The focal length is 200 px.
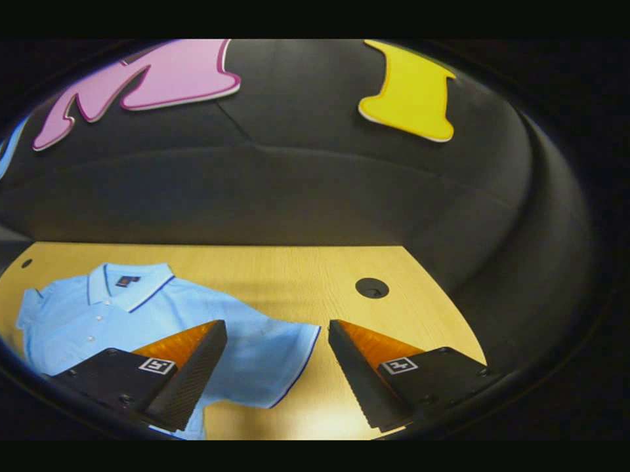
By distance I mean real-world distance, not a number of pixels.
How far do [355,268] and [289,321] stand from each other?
17.2 centimetres

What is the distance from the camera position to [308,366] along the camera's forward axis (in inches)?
6.54

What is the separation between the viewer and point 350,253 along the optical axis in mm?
396

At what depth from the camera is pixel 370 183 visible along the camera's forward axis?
33.9 cm

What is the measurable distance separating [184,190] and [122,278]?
21.1cm

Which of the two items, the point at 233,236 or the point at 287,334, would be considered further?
the point at 233,236

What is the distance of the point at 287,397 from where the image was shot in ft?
0.408

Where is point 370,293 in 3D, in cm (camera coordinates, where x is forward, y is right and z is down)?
(29.2, 9.1, 9.9)

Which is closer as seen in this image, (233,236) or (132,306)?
(132,306)

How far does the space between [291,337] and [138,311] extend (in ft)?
0.694

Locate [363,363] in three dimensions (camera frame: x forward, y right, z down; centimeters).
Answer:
(7.9, 3.0, 7.3)

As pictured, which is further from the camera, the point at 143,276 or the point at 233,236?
the point at 233,236

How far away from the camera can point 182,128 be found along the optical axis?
0.187 m

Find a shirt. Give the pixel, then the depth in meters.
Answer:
(119,321), 0.130 meters

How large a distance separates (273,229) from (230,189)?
0.399 ft

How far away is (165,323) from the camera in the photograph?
0.166 metres

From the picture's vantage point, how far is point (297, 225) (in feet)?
1.240

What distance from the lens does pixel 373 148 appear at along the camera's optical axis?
11.22 inches
